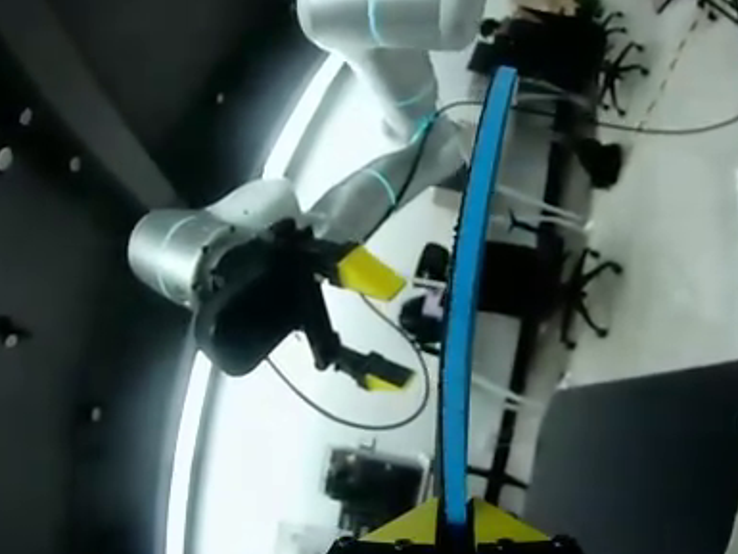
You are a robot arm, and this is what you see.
sensor-to-surface at (282, 232) distance: 29 centimetres
sensor-to-surface at (531, 332) distance: 307 centimetres
sensor-to-surface at (131, 432) distance: 269 centimetres
sensor-to-surface at (160, 298) distance: 300 centimetres
sensor-to-surface at (206, 543) distance: 280 centimetres
